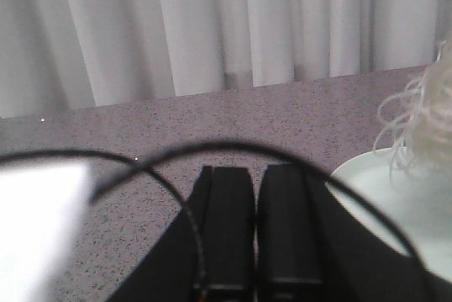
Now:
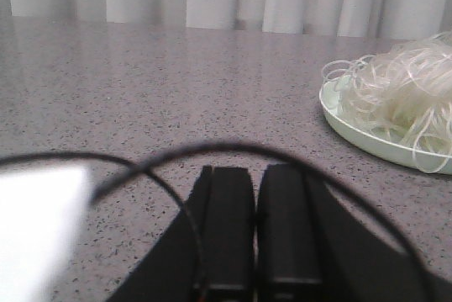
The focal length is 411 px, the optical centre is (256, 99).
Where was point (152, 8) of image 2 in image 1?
[139, 82]
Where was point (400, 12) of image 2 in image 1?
[390, 41]
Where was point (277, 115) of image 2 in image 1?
hidden
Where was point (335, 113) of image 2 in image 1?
hidden
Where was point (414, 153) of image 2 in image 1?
hidden
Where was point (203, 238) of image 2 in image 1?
on the gripper
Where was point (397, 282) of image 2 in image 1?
on the gripper
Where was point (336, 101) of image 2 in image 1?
hidden
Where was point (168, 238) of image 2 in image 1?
on the gripper
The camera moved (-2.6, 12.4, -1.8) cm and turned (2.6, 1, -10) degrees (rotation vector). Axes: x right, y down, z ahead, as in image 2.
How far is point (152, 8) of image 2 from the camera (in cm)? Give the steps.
In image 1: (139, 82)
Lens distortion: small
Corrected for the turn = (139, 82) rotated by (-2.6, -1, 10) degrees = (135, 80)
Parallax in y = 80 − 8 = 72 px
Pixels from centre = 80 − 99 = -19 px
Depth = (focal length × move down − pixels from centre × move ahead) / parallax = (411 × 12.4 − (-19) × (-1.8)) / 72 = (5096.4 − 34.2) / 72 = 5062.2 / 72 = 70.3 cm
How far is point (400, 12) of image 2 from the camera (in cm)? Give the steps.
In image 1: (390, 41)
Lens distortion: small
Corrected for the turn = (390, 41) rotated by (-2.6, -1, 10) degrees = (388, 83)
Parallax in y = 83 − 12 = 71 px
Pixels from centre = 83 − 99 = -16 px
Depth = (focal length × move down − pixels from centre × move ahead) / parallax = (411 × 12.4 − (-16) × (-1.8)) / 71 = (5096.4 − 28.8) / 71 = 5067.6 / 71 = 71.4 cm
